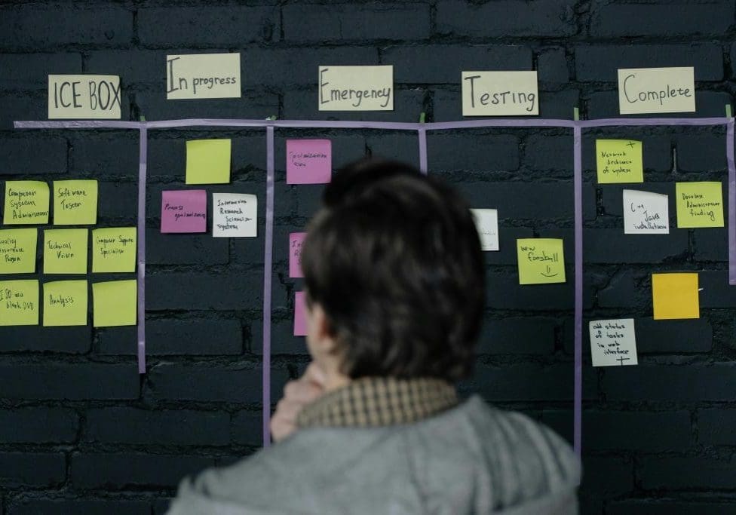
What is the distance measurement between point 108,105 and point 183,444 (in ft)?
2.64

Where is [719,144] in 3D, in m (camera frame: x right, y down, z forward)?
(0.82, -0.26, 1.59)

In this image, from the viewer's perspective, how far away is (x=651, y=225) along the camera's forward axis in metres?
1.59

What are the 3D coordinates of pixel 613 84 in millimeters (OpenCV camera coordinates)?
(569, -400, 1596)

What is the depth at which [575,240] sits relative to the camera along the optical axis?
1590 mm

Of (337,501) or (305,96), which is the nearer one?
(337,501)

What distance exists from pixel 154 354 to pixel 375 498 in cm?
102

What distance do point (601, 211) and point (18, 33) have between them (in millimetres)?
1422

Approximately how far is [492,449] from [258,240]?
94cm

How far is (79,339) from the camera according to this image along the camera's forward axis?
1.61 metres

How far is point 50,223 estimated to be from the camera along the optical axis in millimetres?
1614

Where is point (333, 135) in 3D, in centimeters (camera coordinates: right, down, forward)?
(-8, -28, 159)

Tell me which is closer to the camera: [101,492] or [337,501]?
[337,501]

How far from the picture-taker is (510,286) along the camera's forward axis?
159 centimetres

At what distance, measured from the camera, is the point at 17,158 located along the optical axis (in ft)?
5.27

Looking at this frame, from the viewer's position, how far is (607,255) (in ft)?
5.23

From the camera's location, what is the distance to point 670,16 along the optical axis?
1.60 m

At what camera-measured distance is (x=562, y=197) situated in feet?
5.23

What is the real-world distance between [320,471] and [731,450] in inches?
49.7

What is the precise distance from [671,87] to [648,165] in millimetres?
189
